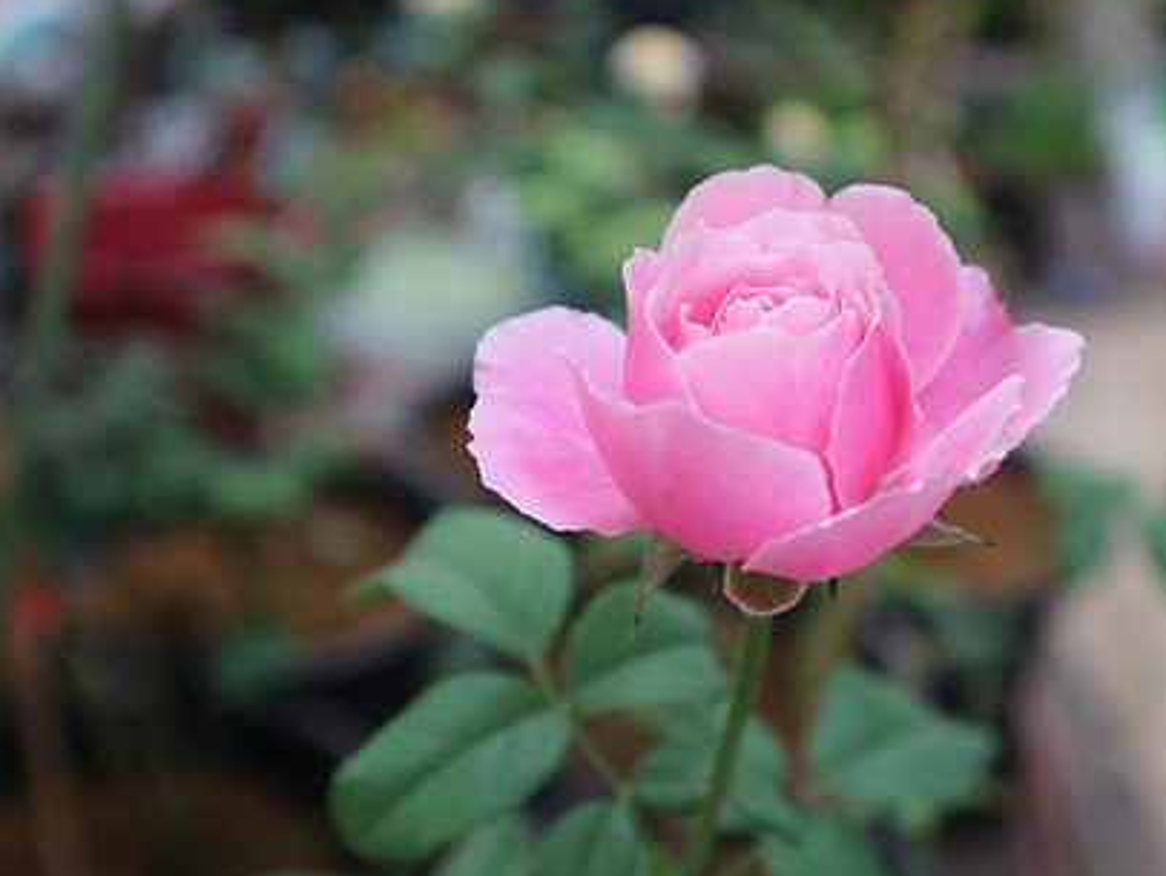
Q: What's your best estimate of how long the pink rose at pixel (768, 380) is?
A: Estimated 82mm.
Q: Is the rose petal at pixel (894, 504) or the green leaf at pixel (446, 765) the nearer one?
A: The rose petal is nearer the lens.
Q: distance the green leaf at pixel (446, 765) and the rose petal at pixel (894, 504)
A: Roughly 111mm.
